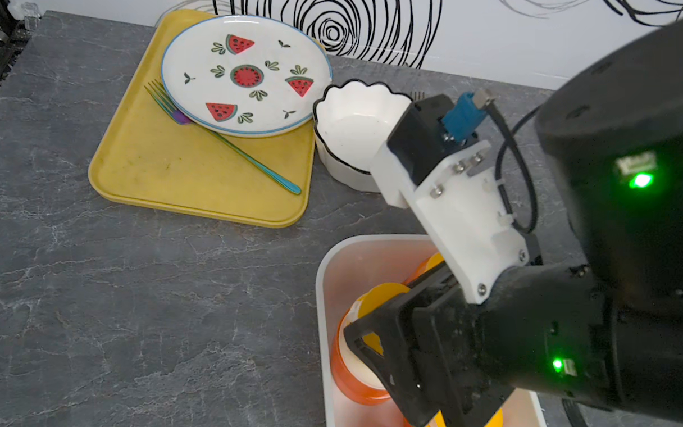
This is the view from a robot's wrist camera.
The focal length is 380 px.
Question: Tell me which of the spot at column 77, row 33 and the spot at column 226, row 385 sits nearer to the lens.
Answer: The spot at column 226, row 385, by the look of it.

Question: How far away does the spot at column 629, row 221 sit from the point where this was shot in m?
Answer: 0.102 meters.

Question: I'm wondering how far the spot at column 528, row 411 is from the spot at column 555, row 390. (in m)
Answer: The distance is about 0.152 meters.

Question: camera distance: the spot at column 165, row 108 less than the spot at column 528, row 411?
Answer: No

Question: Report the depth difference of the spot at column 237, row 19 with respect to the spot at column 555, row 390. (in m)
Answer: The spot at column 237, row 19 is 0.390 meters farther back.

